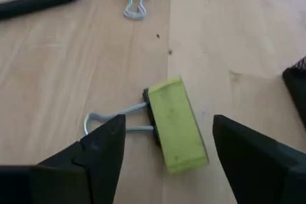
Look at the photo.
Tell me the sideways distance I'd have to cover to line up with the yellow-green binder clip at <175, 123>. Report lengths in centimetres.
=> 0.3 cm right
